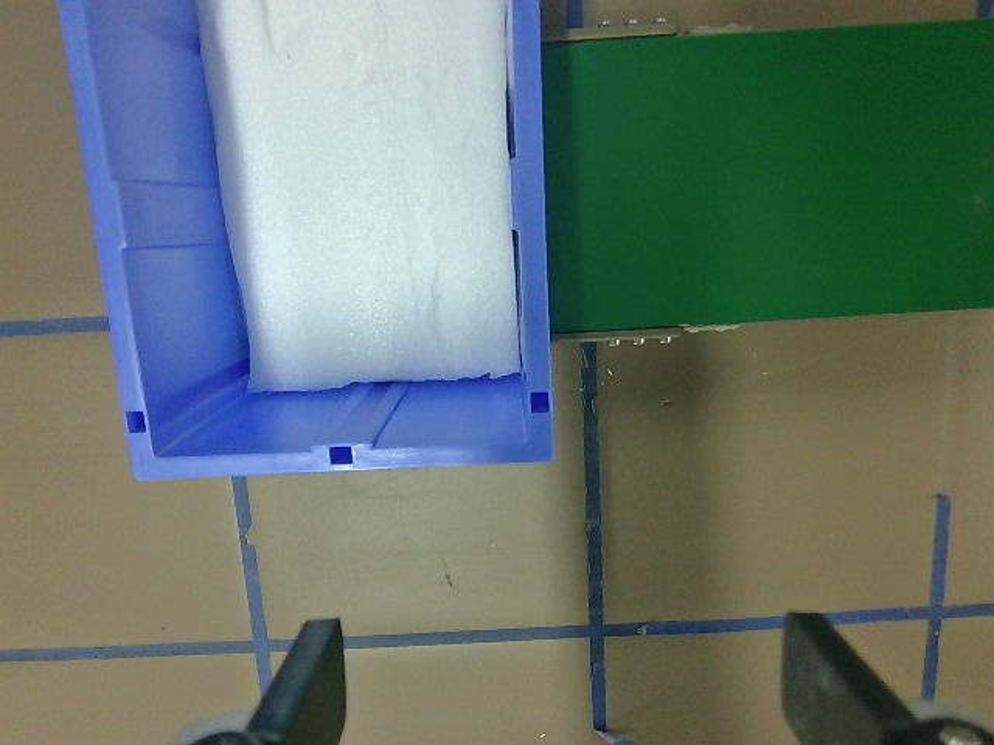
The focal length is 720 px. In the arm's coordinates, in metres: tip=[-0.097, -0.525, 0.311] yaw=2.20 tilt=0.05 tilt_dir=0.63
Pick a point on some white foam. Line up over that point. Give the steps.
White foam: at (361, 117)
Going straight down, the gripper lands at: (530, 433)
Error right in the image ≈ -0.091 m
Error up in the image ≈ 0.161 m
Image right, in the arm's axes = (cos(yaw), sin(yaw)) = (cos(2.20), sin(2.20)) = (-0.589, 0.808)
Image up, in the arm's axes = (-sin(yaw), cos(yaw)) = (-0.808, -0.589)
Move = error right × image right + error up × image up = -0.091 × (-0.589, 0.808) + 0.161 × (-0.808, -0.589) = (-0.076, -0.168) m
New position = tip + move = (-0.097, -0.525) + (-0.076, -0.168) = (-0.173, -0.693) m
Distance to move = √((-0.076)² + (-0.168)²) = 0.184 m
Already lined up (within 0.02 m)? 0.184 ≥ 0.02, so no
